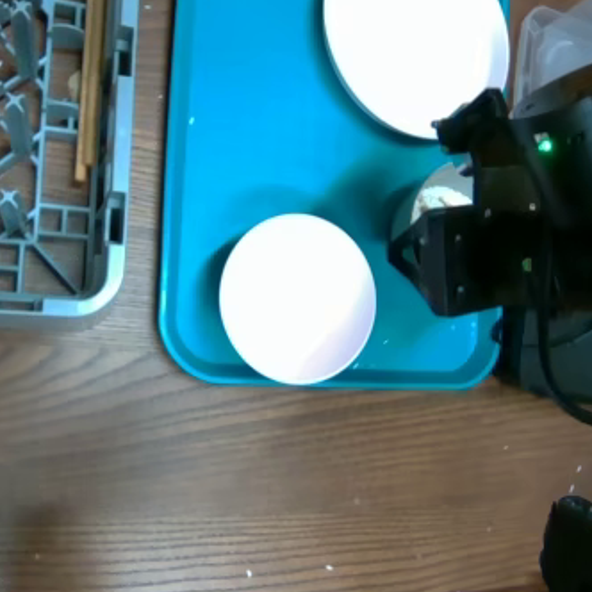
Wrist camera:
Prompt: What gripper opening do I need for the white cup @ <296, 282>? In millimetres, please.
Response: about 115 mm

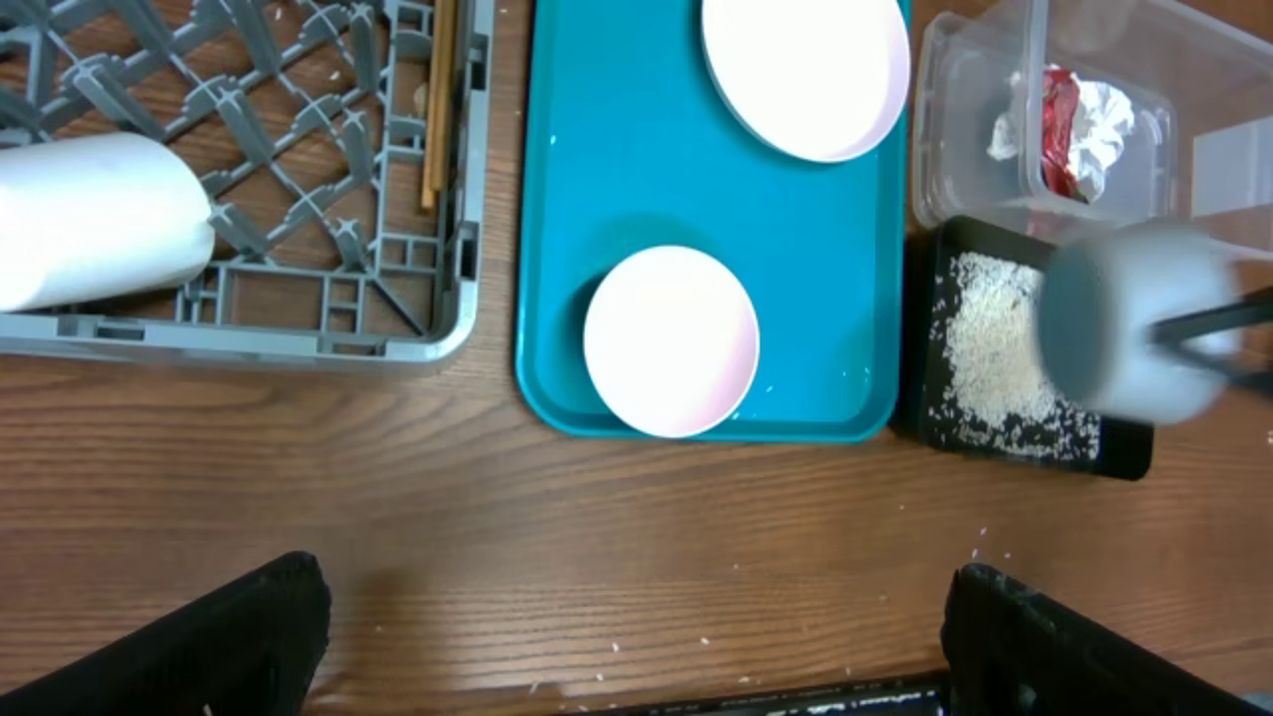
Prompt: What gripper opening do I need for the bowl @ <669, 325>? In millimetres, please.
Response: about 115 mm

